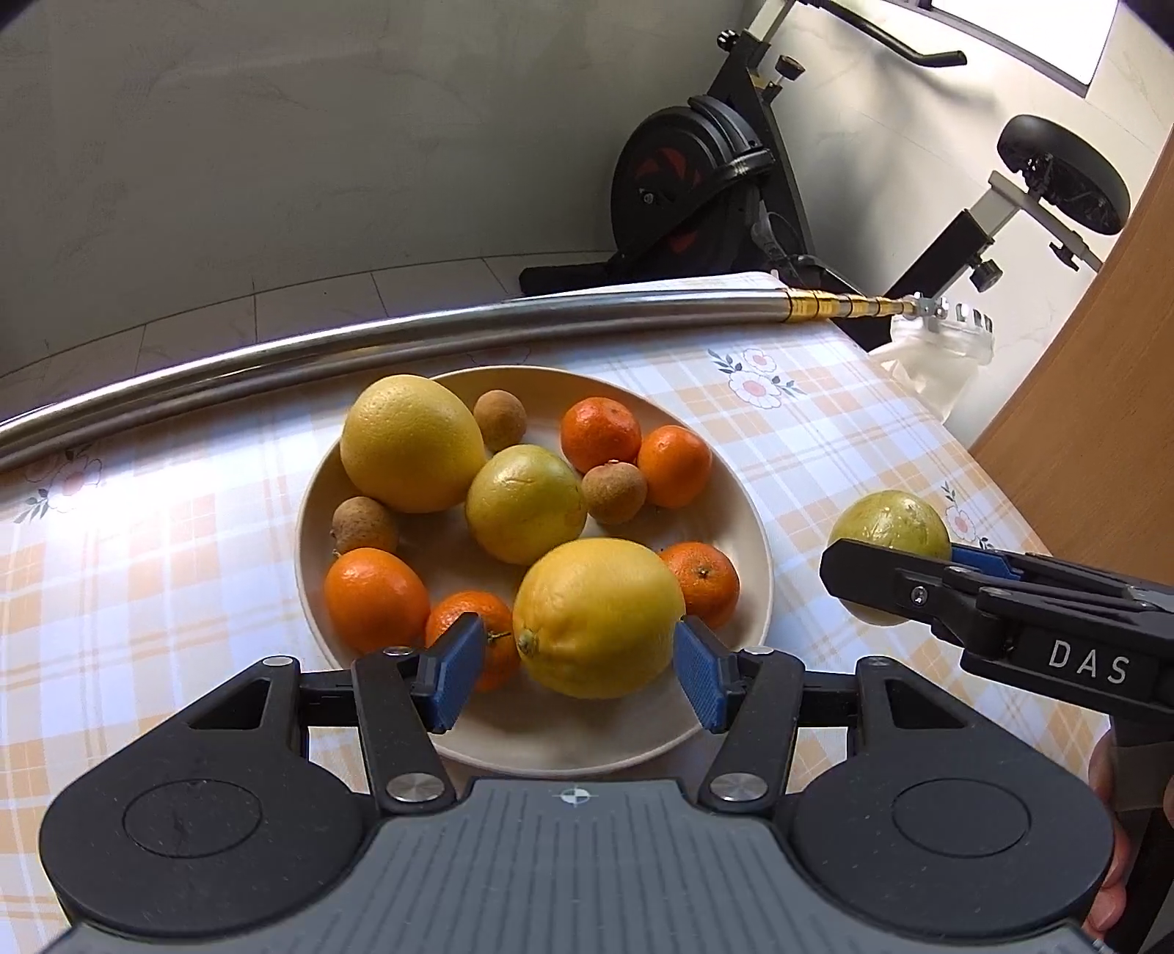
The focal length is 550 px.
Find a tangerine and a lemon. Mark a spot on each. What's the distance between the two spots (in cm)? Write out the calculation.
Tangerine: at (596, 432), depth ≈ 24.7 cm
Lemon: at (409, 445), depth ≈ 20.1 cm
Difference in the image plane ≈ 7.3 cm
Depth difference = 24.7 - 20.1 = 4.6 cm
Total distance = √(difference in the image plane² + depth difference²) = √(7.3² + 4.6²) = 8.6 cm
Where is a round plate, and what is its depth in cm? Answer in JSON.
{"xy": [515, 730], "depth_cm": 18.2}
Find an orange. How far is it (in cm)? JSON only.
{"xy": [376, 601], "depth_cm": 17.3}
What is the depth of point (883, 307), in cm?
48.7
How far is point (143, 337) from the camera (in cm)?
93.1
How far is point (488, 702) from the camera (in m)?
0.188
